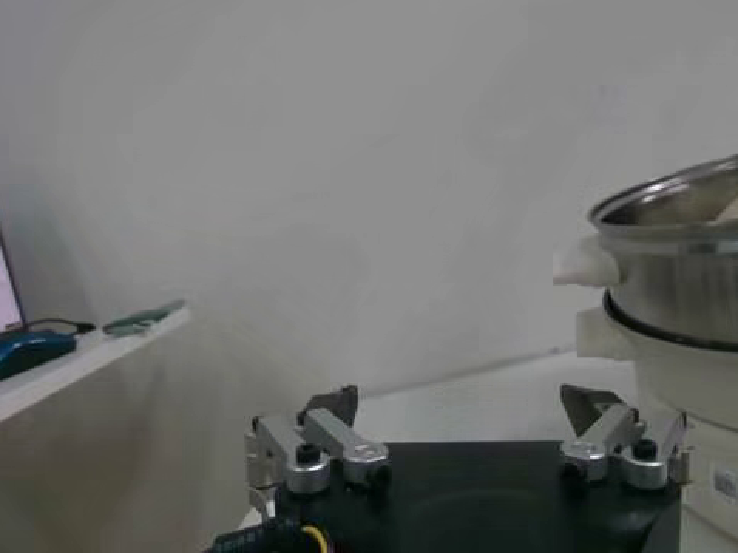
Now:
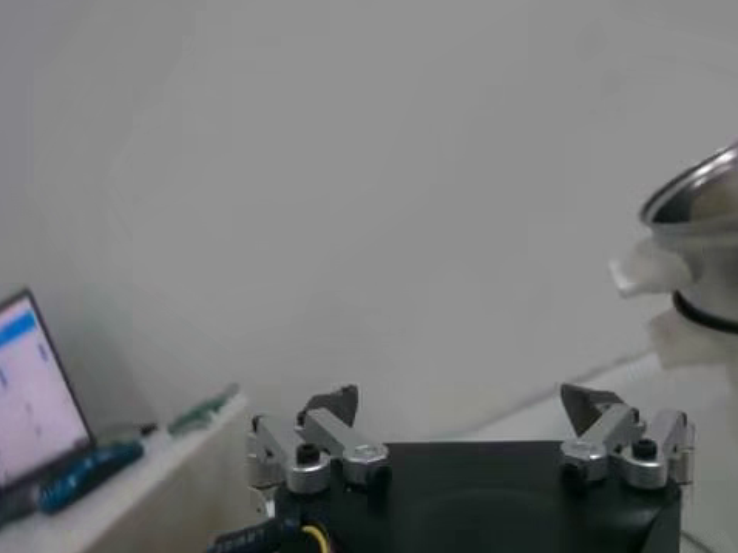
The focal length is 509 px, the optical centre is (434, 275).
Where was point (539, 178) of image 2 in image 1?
[514, 162]
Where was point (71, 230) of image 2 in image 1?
[38, 113]
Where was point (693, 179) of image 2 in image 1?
[645, 194]
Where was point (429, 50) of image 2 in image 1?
[435, 13]
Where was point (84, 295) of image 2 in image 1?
[40, 182]
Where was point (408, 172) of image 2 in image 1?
[390, 129]
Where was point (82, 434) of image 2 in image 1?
[15, 319]
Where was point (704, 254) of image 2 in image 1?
[636, 259]
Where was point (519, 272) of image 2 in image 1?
[477, 248]
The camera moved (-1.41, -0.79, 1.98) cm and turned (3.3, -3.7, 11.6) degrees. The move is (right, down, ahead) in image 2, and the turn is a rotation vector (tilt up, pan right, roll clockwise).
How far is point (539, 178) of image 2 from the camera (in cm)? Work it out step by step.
Same point in image 1: (514, 162)
Lens distortion: small
Corrected for the turn = (514, 162) rotated by (-3.3, 3.7, -11.6) degrees = (525, 174)
Parallax in x = 525 - 539 = -14 px
Pixels from centre = 525 - 434 = 91 px
Depth = (focal length * move right - pixels from centre * move ahead) / parallax = (509 * (-1.41) - 91 * 1.98) / (-14) = (-717.69 - 180.18) / (-14) = -897.87 / (-14) = 64.1 cm
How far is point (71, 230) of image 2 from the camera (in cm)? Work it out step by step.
Same point in image 1: (38, 113)
Lens distortion: small
Corrected for the turn = (38, 113) rotated by (-3.3, 3.7, -11.6) degrees = (73, 226)
Parallax in y = 226 - 230 = -4 px, too small to triangulate
Estimated depth ~ 75.3 cm
